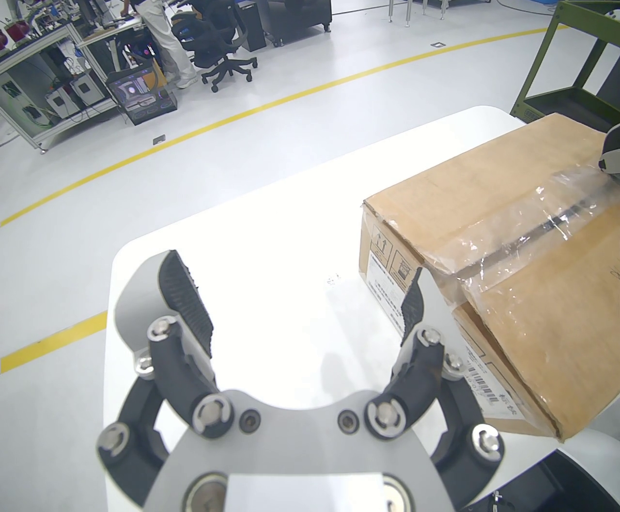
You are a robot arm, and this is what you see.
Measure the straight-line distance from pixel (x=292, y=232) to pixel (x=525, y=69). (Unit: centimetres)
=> 290.4 centimetres
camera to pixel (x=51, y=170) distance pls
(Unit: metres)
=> 2.047 metres
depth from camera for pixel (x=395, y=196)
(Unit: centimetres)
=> 24.8 centimetres
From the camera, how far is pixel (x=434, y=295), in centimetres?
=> 10.1 centimetres
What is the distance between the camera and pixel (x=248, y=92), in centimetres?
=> 218.4 centimetres
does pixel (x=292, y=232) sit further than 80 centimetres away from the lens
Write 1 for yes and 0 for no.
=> 0
